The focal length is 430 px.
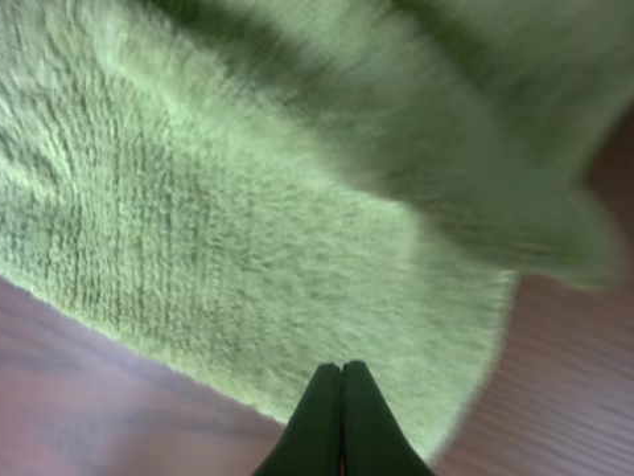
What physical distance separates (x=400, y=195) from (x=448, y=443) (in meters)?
0.11

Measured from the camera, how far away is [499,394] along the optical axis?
15.5 centimetres

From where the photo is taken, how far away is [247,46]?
110 mm

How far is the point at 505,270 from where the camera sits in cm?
13.2

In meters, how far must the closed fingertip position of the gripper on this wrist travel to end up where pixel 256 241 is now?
0.06

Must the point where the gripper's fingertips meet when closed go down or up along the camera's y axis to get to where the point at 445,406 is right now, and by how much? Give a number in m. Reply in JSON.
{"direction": "down", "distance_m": 0.028}

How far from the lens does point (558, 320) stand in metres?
0.14

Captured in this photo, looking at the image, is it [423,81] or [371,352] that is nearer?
[423,81]

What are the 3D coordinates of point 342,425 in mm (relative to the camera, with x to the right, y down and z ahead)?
(4, 31, 72)

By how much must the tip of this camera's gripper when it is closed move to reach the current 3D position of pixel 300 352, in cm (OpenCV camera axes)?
(-1.0, 0.5, 5.4)

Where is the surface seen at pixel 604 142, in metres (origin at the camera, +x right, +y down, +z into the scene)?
(0.081, -0.027, 0.116)

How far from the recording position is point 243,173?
4.95 inches

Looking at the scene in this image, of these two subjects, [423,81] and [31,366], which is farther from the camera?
[31,366]

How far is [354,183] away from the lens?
123 mm

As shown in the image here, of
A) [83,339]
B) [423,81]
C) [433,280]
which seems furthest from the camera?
[83,339]

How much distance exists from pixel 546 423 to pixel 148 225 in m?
0.16

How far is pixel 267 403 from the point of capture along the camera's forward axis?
16.4cm

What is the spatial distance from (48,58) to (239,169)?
0.185 feet

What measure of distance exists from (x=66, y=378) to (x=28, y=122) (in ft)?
0.33

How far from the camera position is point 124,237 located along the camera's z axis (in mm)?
137

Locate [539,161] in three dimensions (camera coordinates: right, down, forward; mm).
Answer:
(63, -22, 118)

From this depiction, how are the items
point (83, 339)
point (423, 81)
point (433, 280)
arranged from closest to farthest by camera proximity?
point (423, 81), point (433, 280), point (83, 339)

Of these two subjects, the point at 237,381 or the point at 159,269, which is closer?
the point at 159,269

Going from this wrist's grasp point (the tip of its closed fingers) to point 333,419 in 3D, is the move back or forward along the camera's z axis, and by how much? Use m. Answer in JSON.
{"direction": "back", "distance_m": 0.026}

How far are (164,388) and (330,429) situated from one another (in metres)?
0.12

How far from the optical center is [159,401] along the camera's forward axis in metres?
0.17

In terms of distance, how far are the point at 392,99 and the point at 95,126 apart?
0.08m
